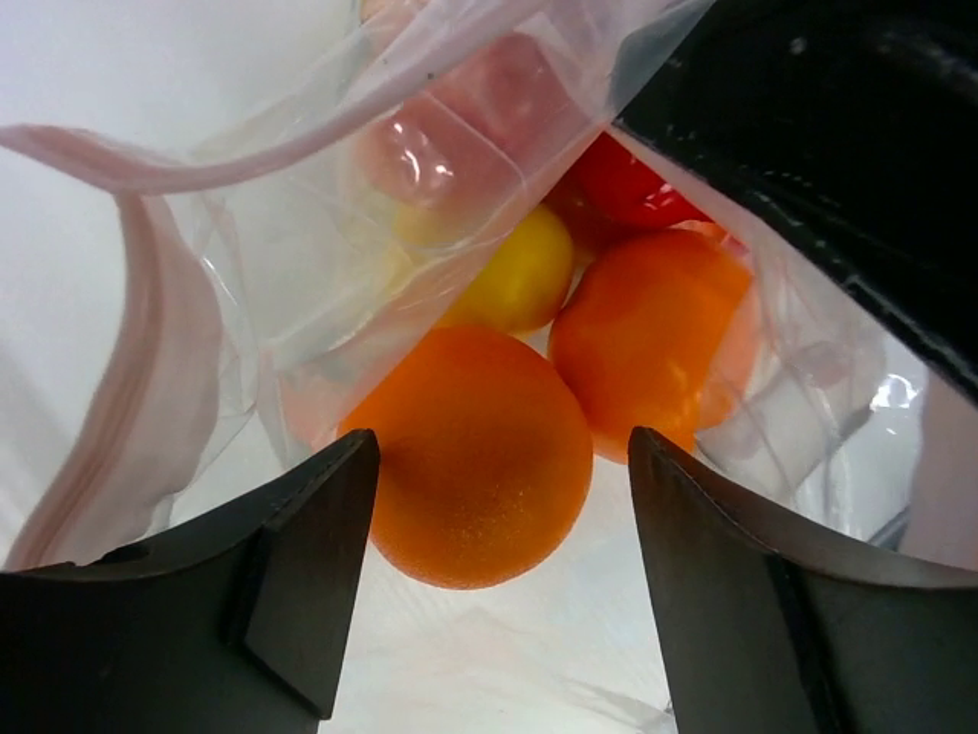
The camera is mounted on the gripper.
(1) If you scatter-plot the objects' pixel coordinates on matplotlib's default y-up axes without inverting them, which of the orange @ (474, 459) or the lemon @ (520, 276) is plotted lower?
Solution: The lemon.
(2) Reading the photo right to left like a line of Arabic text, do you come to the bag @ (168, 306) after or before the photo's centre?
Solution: After.
